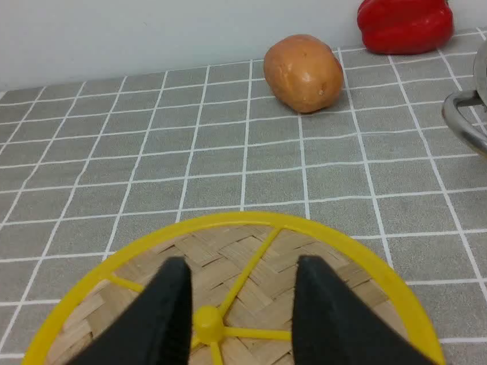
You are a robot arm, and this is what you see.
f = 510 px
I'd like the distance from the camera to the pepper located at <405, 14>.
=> Approximately 47.5 centimetres.
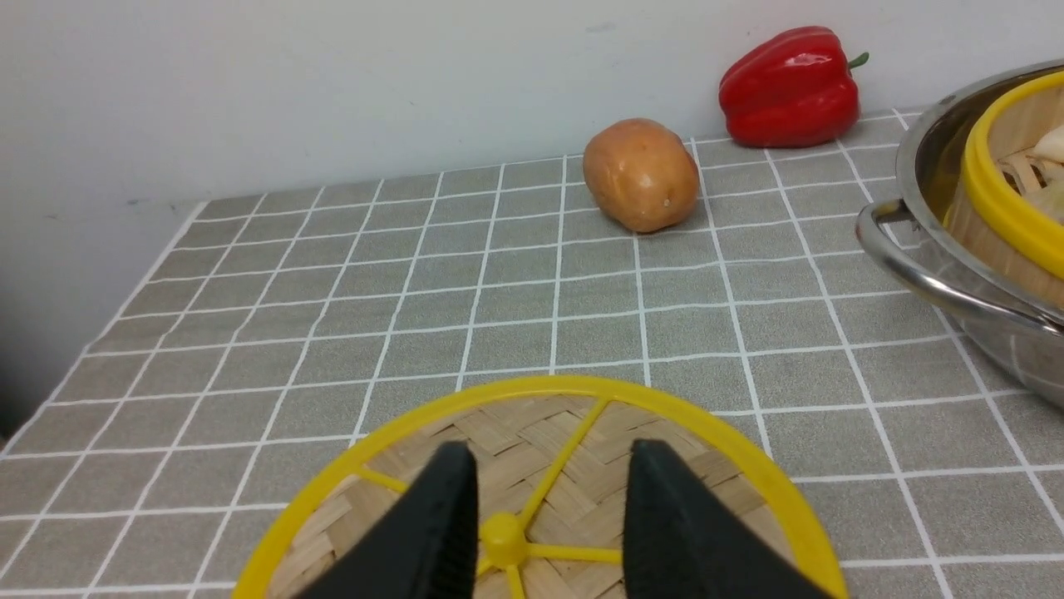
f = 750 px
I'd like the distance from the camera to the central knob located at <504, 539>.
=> Approximately 25.0 centimetres.
